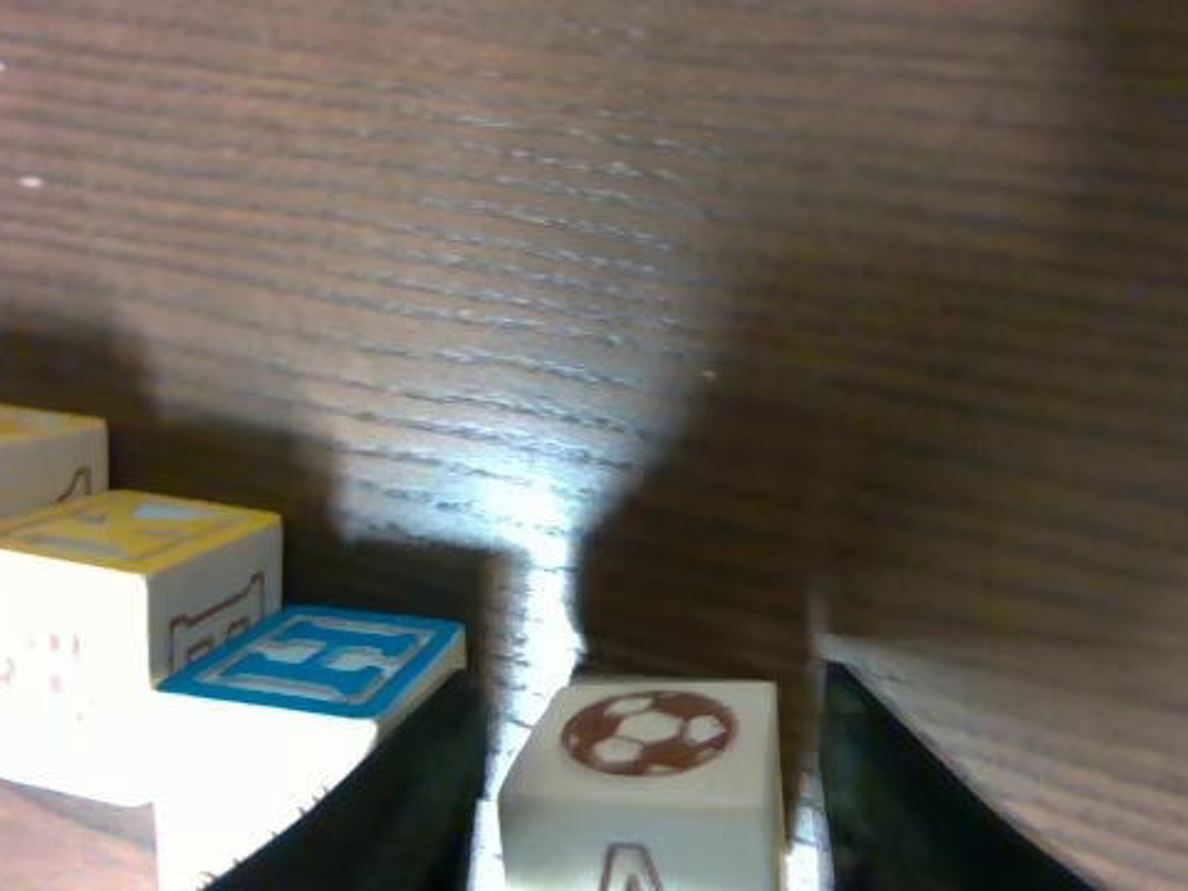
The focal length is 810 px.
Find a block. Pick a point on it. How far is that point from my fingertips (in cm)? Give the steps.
Where the fingertips would meet: at (634, 737), depth ≈ 9.5 cm
Block: at (639, 793), depth ≈ 7.8 cm
Forward = object depth − fingertip depth = 7.8 − 9.5 = -1.7 cm
Right of the fingertips ≈ 0.1 cm
Down from the fingertips ≈ -0.1 cm
Total distance = √(forward² + right² + down²) = √((-1.7)² + 0.1² + (-0.1)²) = 1.7 cm
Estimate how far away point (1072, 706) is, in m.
0.10
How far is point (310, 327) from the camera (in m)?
0.12
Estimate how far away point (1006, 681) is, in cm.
10.6
